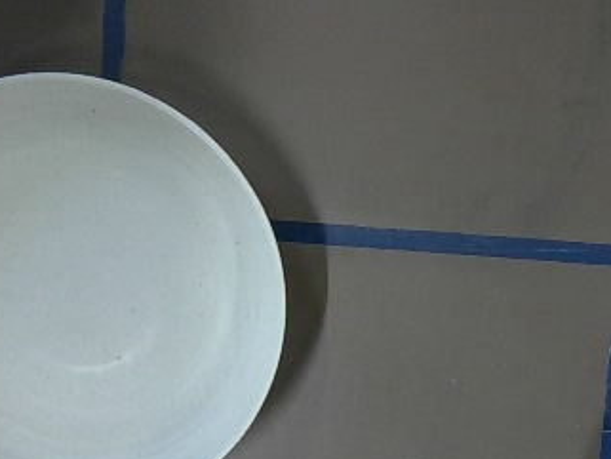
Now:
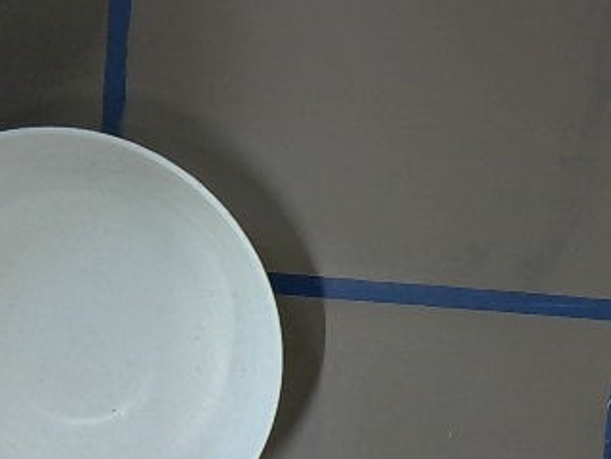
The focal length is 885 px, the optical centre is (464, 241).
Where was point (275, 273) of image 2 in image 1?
[277, 220]
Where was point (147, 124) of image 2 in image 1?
[147, 70]
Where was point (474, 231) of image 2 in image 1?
[476, 176]
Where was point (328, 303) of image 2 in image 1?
[330, 250]
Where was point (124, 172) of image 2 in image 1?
[125, 118]
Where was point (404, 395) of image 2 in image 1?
[407, 340]
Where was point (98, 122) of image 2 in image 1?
[97, 69]
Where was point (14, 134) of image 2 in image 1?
[13, 80]
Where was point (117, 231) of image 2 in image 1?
[118, 178]
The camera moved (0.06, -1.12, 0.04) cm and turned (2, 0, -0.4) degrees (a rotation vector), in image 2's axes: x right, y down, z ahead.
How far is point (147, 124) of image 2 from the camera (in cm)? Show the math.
Same point in image 1: (147, 70)
Lens distortion: small
Without the rotation = (147, 70) rotated by (-2, 0, 0.4) degrees = (150, 100)
Parallax in y = 100 − 124 = -24 px
Pixels from centre = 100 − 241 = -141 px
Depth = (focal length × move down − pixels from centre × move ahead) ÷ parallax = (885 × (-1.12) − (-141) × 0.04) ÷ (-24) = (-991.2 − (-5.64)) ÷ (-24) = -985.56 ÷ (-24) = 41.1 cm
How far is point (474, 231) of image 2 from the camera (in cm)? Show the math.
Same point in image 1: (476, 176)
Lens distortion: small
Without the rotation = (476, 176) rotated by (-2, 0, 0.4) degrees = (476, 207)
Parallax in y = 207 − 231 = -24 px
Pixels from centre = 207 − 241 = -34 px
Depth = (focal length × move down − pixels from centre × move ahead) ÷ parallax = (885 × (-1.12) − (-34) × 0.04) ÷ (-24) = (-991.2 − (-1.36)) ÷ (-24) = -989.84 ÷ (-24) = 41.2 cm
